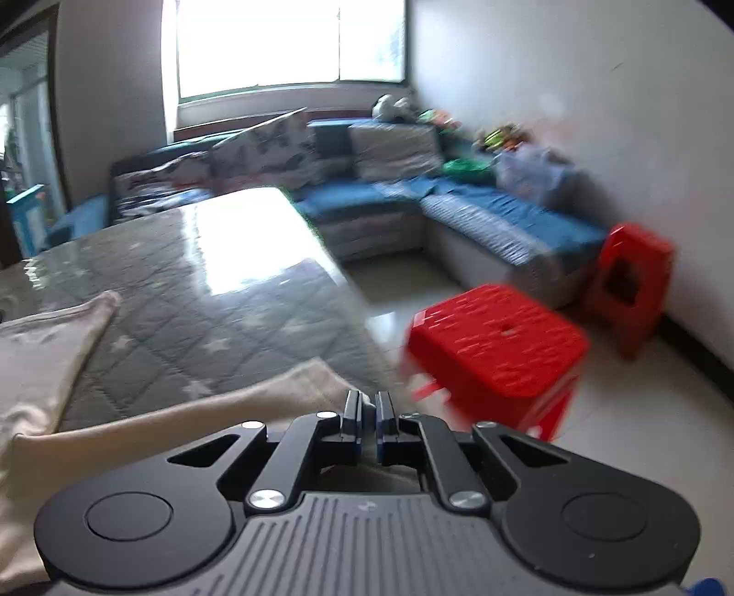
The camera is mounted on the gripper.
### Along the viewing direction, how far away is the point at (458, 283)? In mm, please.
about 1573 millimeters

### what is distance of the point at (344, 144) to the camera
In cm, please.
about 196.0 centimeters

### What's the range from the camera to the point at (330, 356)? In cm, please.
about 23.1 centimeters

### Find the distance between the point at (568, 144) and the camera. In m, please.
about 1.431 meters

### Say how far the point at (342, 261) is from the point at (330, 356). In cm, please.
about 145.6 centimeters

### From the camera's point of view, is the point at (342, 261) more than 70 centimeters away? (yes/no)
yes

